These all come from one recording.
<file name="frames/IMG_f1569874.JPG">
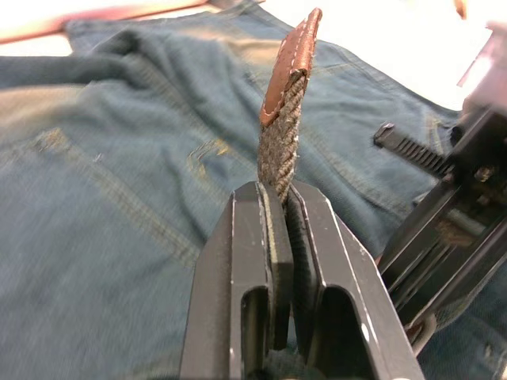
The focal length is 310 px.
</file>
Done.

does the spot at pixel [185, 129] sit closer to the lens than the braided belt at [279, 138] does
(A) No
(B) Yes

(A) No

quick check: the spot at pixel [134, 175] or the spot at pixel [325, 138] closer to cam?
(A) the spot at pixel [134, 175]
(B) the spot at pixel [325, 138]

(A) the spot at pixel [134, 175]

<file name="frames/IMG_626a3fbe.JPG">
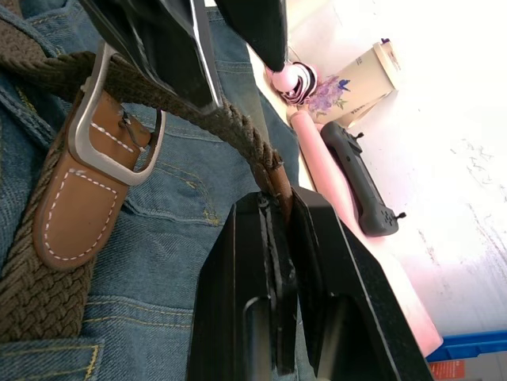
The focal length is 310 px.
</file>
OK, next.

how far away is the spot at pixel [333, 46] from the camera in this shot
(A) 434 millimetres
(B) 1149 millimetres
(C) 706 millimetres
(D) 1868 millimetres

(C) 706 millimetres

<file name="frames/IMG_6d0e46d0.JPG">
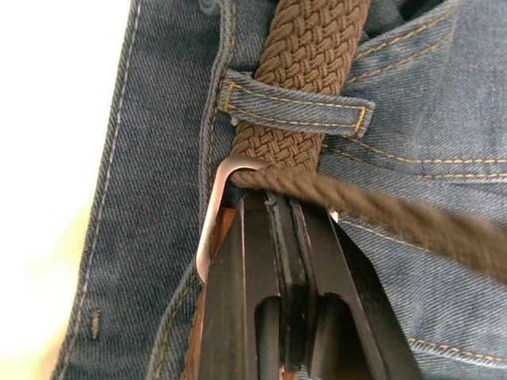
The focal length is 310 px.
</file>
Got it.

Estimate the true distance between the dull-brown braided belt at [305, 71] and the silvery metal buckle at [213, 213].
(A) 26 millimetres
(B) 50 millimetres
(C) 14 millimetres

(B) 50 millimetres

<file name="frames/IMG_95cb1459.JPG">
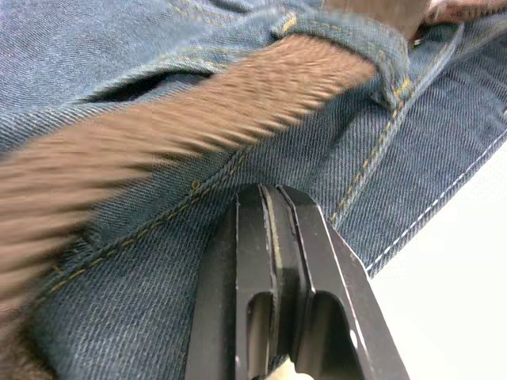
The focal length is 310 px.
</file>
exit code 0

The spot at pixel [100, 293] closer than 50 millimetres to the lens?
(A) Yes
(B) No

(B) No

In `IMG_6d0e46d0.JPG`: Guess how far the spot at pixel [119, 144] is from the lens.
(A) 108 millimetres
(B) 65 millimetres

(A) 108 millimetres

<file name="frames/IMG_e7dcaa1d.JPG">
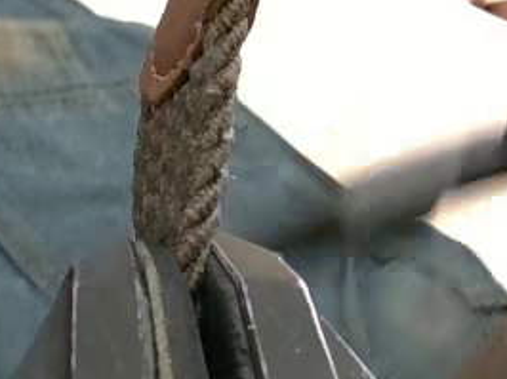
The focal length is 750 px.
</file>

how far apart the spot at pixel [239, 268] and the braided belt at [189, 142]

18 millimetres

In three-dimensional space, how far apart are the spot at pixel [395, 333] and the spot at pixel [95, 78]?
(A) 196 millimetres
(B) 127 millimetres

(A) 196 millimetres

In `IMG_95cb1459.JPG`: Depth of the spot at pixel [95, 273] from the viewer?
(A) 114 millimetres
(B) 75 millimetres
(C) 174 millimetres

(B) 75 millimetres

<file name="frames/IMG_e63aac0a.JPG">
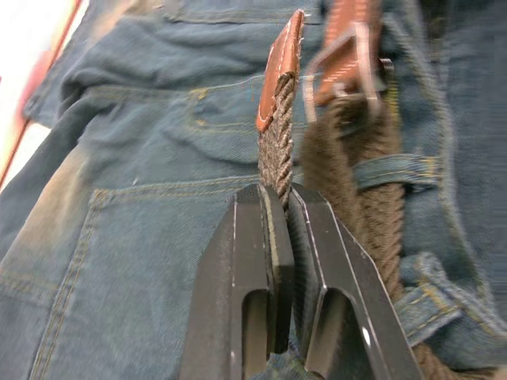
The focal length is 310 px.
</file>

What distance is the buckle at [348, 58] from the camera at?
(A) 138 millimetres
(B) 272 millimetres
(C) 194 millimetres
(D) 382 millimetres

(A) 138 millimetres

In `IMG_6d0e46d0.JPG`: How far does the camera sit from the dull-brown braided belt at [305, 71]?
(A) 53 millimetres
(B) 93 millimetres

(B) 93 millimetres

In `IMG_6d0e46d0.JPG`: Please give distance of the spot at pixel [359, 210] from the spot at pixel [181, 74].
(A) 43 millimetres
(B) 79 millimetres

(B) 79 millimetres

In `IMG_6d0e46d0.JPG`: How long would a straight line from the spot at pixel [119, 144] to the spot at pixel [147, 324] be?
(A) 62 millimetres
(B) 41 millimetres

(A) 62 millimetres

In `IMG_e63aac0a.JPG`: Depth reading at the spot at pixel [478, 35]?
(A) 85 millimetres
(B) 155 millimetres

(B) 155 millimetres

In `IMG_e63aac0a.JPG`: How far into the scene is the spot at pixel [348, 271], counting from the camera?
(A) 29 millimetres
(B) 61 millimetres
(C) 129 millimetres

(B) 61 millimetres

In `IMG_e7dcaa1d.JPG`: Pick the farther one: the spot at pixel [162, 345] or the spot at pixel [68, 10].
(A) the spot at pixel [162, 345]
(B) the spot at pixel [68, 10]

(B) the spot at pixel [68, 10]

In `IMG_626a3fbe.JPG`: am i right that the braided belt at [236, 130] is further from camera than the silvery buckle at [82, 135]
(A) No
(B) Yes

(A) No

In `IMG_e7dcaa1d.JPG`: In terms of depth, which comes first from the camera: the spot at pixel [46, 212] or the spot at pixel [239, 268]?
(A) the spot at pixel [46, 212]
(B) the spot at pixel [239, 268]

(B) the spot at pixel [239, 268]

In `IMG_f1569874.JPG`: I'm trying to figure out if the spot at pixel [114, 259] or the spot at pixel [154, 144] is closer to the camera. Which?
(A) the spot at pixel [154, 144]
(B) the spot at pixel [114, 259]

(B) the spot at pixel [114, 259]

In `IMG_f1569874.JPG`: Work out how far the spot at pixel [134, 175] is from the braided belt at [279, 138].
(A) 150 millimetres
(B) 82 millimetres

(A) 150 millimetres

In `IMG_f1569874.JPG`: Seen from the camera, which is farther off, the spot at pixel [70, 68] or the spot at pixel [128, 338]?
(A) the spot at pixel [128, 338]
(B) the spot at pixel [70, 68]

(B) the spot at pixel [70, 68]

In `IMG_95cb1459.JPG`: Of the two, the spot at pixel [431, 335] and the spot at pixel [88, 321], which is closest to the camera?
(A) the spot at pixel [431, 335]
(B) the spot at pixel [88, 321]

(B) the spot at pixel [88, 321]

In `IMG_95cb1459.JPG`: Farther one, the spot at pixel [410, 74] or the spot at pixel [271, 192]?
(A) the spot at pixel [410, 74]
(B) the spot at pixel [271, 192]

(A) the spot at pixel [410, 74]

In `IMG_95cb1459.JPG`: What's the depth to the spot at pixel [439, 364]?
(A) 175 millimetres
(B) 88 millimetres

(B) 88 millimetres

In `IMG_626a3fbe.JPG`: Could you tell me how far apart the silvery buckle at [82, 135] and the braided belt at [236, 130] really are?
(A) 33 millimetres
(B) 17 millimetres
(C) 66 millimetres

(C) 66 millimetres

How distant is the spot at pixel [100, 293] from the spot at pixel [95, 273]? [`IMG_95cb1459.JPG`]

5 millimetres

